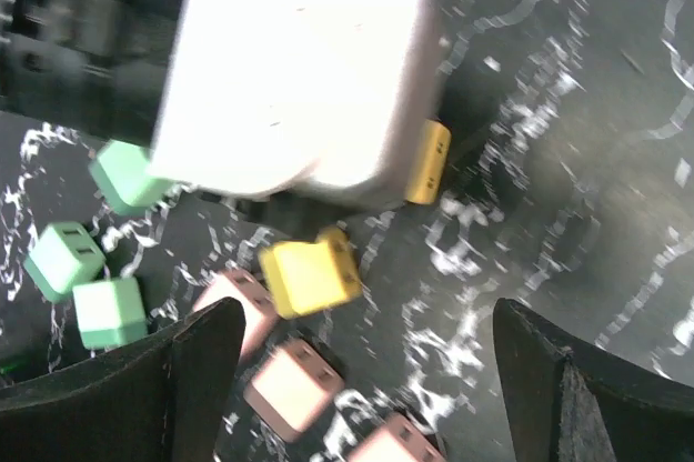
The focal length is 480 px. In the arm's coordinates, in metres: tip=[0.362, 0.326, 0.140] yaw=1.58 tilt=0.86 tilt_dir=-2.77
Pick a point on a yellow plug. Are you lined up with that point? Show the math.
Yellow plug: pixel (436, 138)
Where the gripper would land if lowered straight down: (458, 266)
Offset right in the image ≈ -0.007 m
Offset up in the image ≈ 0.067 m
Image right, in the arm's axes = (cos(yaw), sin(yaw)) = (cos(1.58), sin(1.58)) = (-0.009, 1.000)
Image up, in the arm's axes = (-sin(yaw), cos(yaw)) = (-1.000, -0.009)
Move = offset right × image right + offset up × image up = -0.007 × (-0.009, 1.000) + 0.067 × (-1.000, -0.009) = (-0.067, -0.008) m
Goal = tip + move = (0.362, 0.326) + (-0.067, -0.008) = (0.295, 0.318) m
Length of the move = √((-0.067)² + (-0.008)²) = 0.067 m
Lined up (within 0.02 m)? 0.067 ≥ 0.02, so no
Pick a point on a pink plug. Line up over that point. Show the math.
Pink plug: pixel (234, 284)
Where the gripper would land if lowered straight down: (458, 266)
Offset right in the image ≈ -0.130 m
Offset up in the image ≈ -0.014 m
Image right, in the arm's axes = (cos(yaw), sin(yaw)) = (cos(1.58), sin(1.58)) = (-0.009, 1.000)
Image up, in the arm's axes = (-sin(yaw), cos(yaw)) = (-1.000, -0.009)
Move = offset right × image right + offset up × image up = -0.130 × (-0.009, 1.000) + (-0.014) × (-1.000, -0.009) = (0.015, -0.130) m
Goal = tip + move = (0.362, 0.326) + (0.015, -0.130) = (0.377, 0.196) m
Length of the move = √(0.015² + (-0.130)²) = 0.131 m
Lined up before the move (within 0.02 m)? 0.131 ≥ 0.02, so no
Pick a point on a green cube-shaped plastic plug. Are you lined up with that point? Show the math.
Green cube-shaped plastic plug: pixel (64, 262)
Where the gripper would land if lowered straight down: (458, 266)
Offset right in the image ≈ -0.277 m
Offset up in the image ≈ -0.005 m
Image right, in the arm's axes = (cos(yaw), sin(yaw)) = (cos(1.58), sin(1.58)) = (-0.009, 1.000)
Image up, in the arm's axes = (-sin(yaw), cos(yaw)) = (-1.000, -0.009)
Move = offset right × image right + offset up × image up = -0.277 × (-0.009, 1.000) + (-0.005) × (-1.000, -0.009) = (0.007, -0.277) m
Goal = tip + move = (0.362, 0.326) + (0.007, -0.277) = (0.369, 0.049) m
Length of the move = √(0.007² + (-0.277)²) = 0.277 m
Lined up (within 0.02 m)? 0.277 ≥ 0.02, so no
